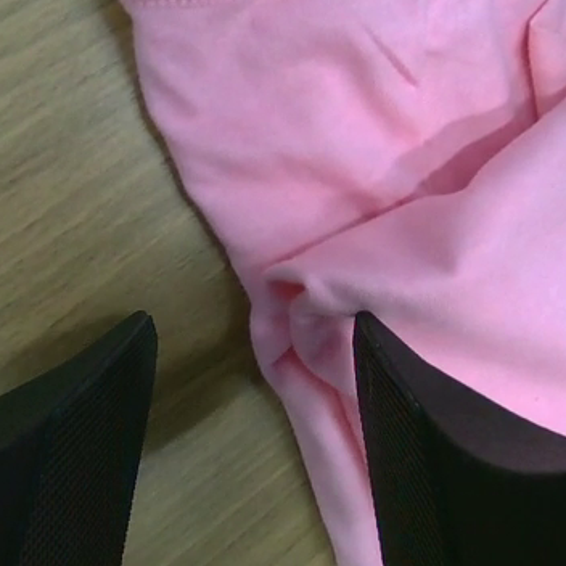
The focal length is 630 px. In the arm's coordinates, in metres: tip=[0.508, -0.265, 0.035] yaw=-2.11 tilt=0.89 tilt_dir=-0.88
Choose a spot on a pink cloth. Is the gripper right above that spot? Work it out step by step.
Pink cloth: pixel (524, 164)
Spot straight below the gripper: (232, 305)
Gap right in the image ~ 0.070 m
Gap up in the image ~ 0.036 m
Image right, in the arm's axes = (cos(yaw), sin(yaw)) = (cos(-2.11), sin(-2.11)) = (-0.513, -0.858)
Image up, in the arm's axes = (-sin(yaw), cos(yaw)) = (0.858, -0.513)
Move = gap right * image right + gap up * image up = 0.070 * (-0.513, -0.858) + 0.036 * (0.858, -0.513) = (-0.005, -0.079) m
New position = tip + move = (0.508, -0.265) + (-0.005, -0.079) = (0.503, -0.344) m
Length of the move = sqrt((-0.005)**2 + (-0.079)**2) = 0.079 m
Lined up (within 0.02 m)? 0.079 >= 0.02, so no
